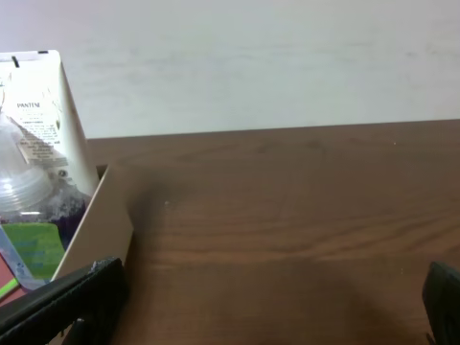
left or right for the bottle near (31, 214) Left, I think.
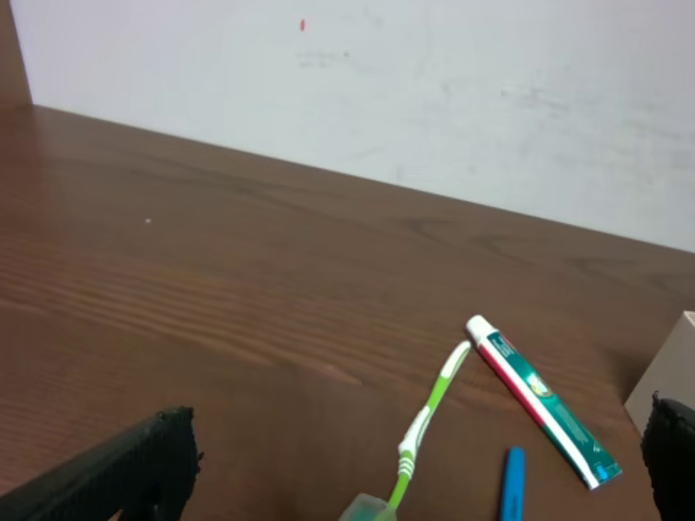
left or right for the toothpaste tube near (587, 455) Right, I think.
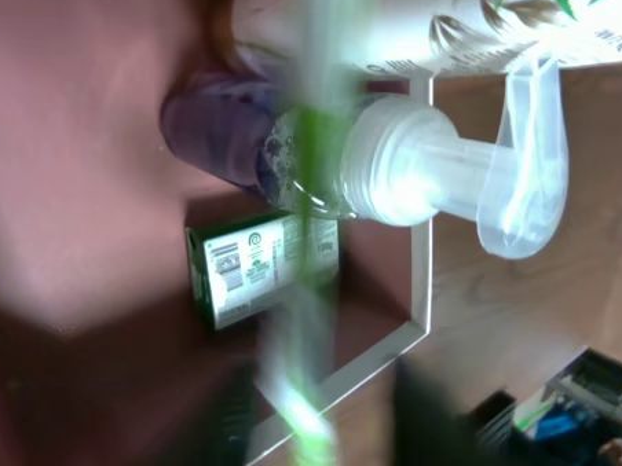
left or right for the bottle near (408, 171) Right, I think.
